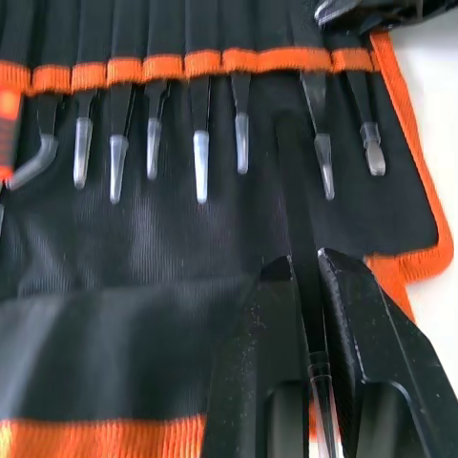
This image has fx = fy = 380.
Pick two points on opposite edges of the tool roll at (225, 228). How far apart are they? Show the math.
True size ≈ 15.1 cm
Endpoints: (1, 228), (447, 228)
Size in the image = 447 - 1 = 446 px
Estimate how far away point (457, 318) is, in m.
0.125
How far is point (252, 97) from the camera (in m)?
0.144
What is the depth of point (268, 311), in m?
0.070
